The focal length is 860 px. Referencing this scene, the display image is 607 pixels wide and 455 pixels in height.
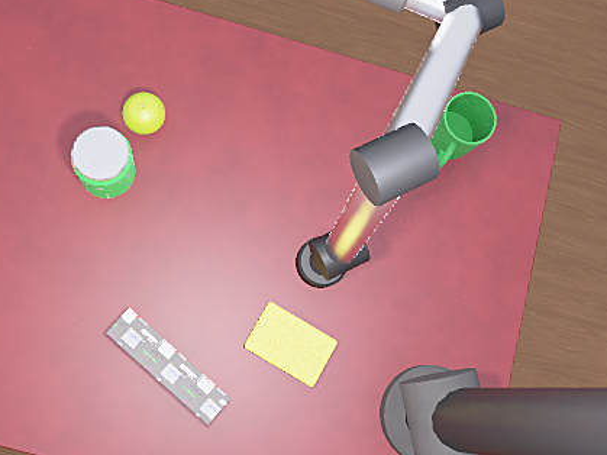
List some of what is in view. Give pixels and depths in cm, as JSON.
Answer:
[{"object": "sponge", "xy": [290, 344], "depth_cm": 121.2}, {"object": "box", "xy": [168, 365], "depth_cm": 117.2}, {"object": "jar", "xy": [103, 161], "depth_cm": 111.7}]

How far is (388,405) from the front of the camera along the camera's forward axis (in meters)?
1.213

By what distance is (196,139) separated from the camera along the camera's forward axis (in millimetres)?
1262

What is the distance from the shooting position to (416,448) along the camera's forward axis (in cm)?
113.9

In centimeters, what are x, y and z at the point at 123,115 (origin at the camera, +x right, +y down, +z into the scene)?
(-25.5, -16.0, 121.3)

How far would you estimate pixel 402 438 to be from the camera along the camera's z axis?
1209mm

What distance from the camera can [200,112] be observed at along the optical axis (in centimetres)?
126.8

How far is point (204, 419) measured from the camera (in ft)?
3.835

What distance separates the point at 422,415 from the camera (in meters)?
1.121

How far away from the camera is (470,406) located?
103.3 cm
